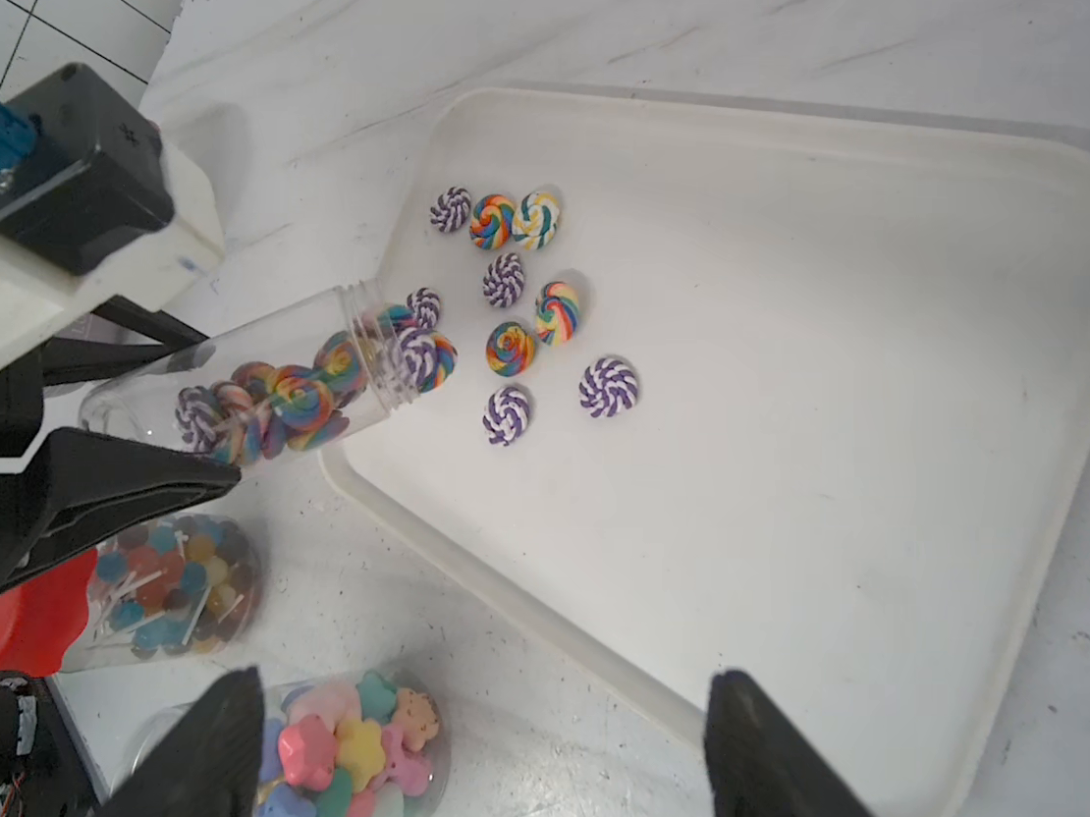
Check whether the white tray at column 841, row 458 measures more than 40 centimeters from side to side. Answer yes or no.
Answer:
no
